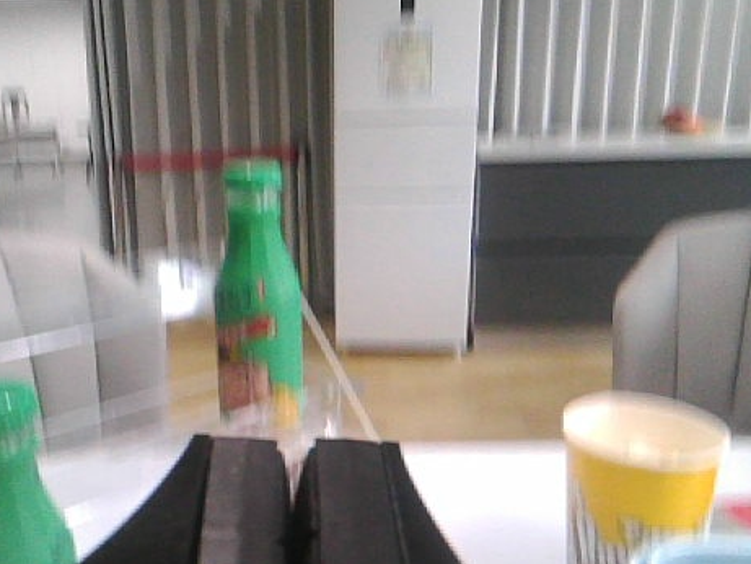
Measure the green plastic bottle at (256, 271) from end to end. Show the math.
Real size ≈ 17.5 cm
Opposite edges: (253, 160), (261, 406)
Size in the image = √((261 - 253)² + (406 - 160)²) = 246 px
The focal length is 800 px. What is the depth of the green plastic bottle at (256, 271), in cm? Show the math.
Depth = focal length × real size / size in the image = 800 × 17.5 / 246 = 56.9 cm
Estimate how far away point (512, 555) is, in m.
0.776
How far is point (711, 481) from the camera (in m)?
0.592
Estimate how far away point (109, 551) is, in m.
0.086
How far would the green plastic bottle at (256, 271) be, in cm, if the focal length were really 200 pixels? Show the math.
Depth = focal length × real size / size in the image = 200 × 17.5 / 246 = 14.2 cm
